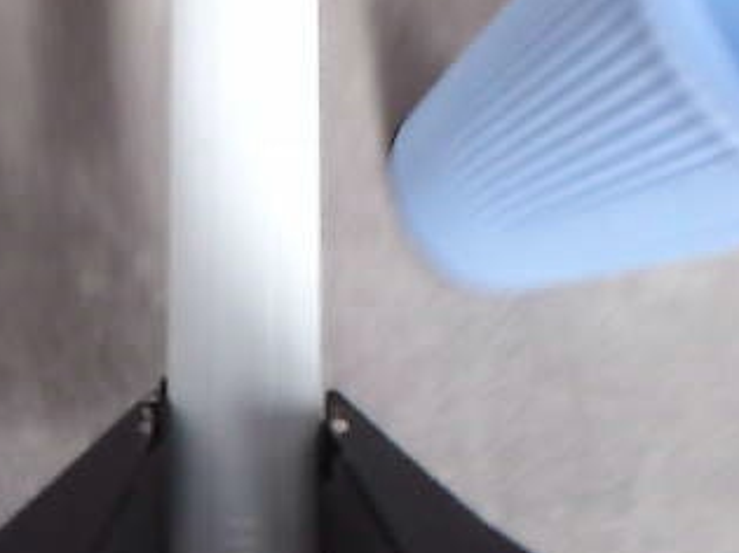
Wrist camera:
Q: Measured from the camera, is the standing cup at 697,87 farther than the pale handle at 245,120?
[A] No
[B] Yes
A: B
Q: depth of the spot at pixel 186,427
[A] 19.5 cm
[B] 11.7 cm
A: B
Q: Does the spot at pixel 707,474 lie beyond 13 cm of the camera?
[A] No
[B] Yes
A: B
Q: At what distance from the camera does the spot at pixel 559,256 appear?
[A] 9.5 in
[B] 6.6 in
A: A
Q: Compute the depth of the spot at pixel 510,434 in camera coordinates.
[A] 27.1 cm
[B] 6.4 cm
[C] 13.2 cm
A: A
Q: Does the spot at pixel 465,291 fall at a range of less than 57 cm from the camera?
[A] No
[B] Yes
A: B
